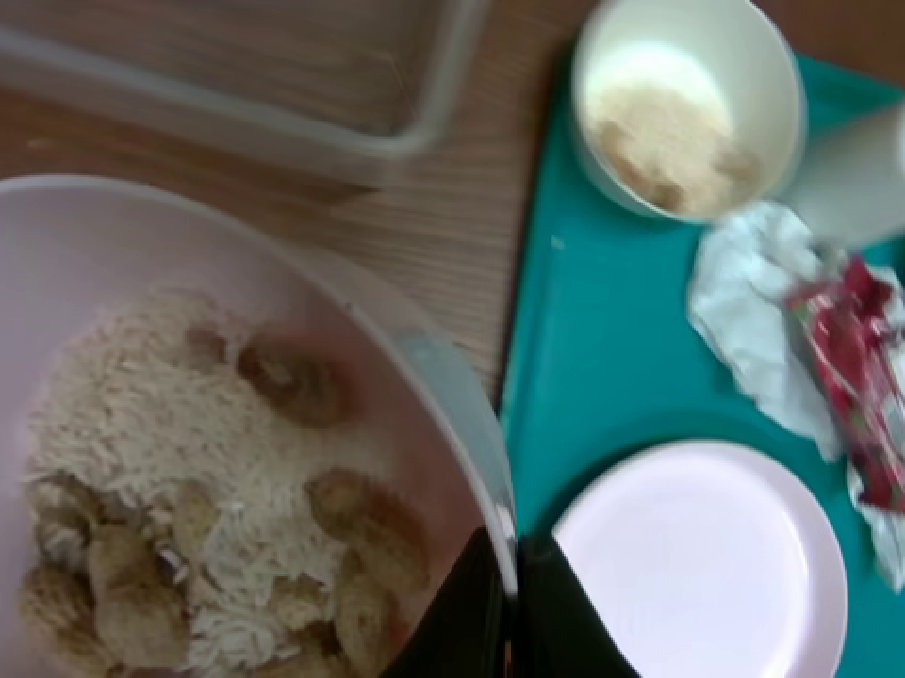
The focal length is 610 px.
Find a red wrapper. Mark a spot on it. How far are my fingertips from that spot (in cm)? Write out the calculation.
Where the fingertips would meet: at (507, 557), depth ≈ 9.5 cm
Red wrapper: at (847, 336), depth ≈ 31.4 cm
Ahead = object depth - fingertip depth = 31.4 - 9.5 = 21.9 cm
Right of the fingertips ≈ 17.3 cm
Down from the fingertips ≈ -3.6 cm
Total distance = sqrt(ahead^2 + right^2 + down^2) = sqrt(21.9^2 + 17.3^2 + (-3.6)^2) = 28.1 cm
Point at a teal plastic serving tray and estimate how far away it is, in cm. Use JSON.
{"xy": [617, 387], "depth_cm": 33.0}
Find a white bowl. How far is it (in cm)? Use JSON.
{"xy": [706, 46], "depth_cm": 32.3}
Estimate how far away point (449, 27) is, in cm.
31.5
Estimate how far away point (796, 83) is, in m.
0.308
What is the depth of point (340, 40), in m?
0.302
